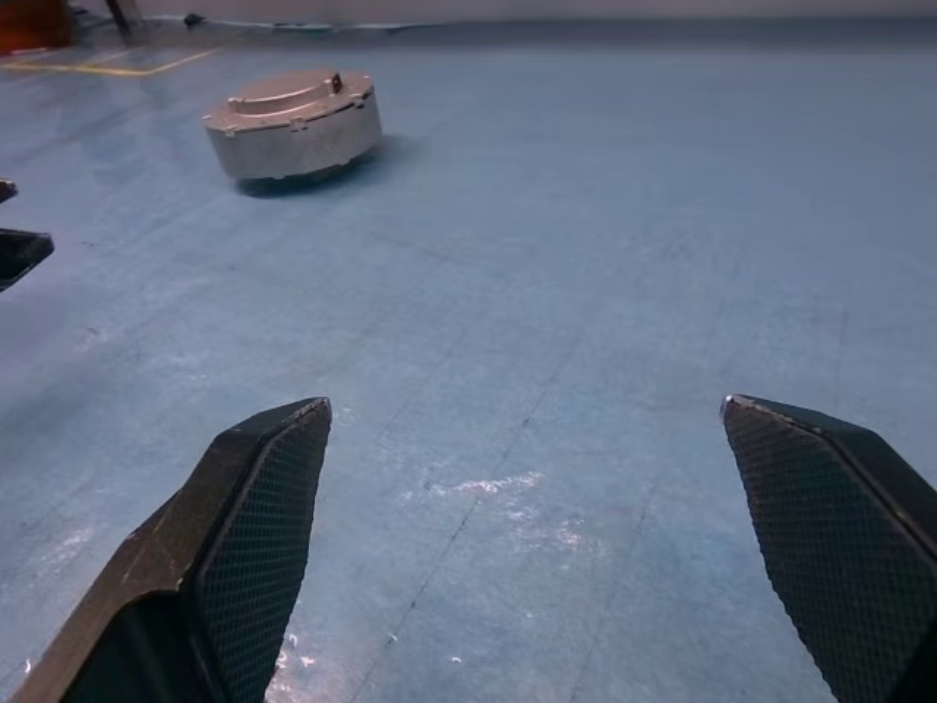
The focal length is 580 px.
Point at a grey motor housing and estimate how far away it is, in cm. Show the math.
Location: (297, 123)
Endpoints: (211, 139), (377, 108)
Apparent size = sqrt((377 - 211)**2 + (139 - 108)**2) = 169 px
Physical size ~ 9.4 cm
Depth = focal length * physical size / apparent size = 580 * 9.4 / 169 = 32.3 cm
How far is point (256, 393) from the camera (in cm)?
21.3
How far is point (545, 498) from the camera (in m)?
0.163
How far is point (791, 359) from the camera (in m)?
0.189
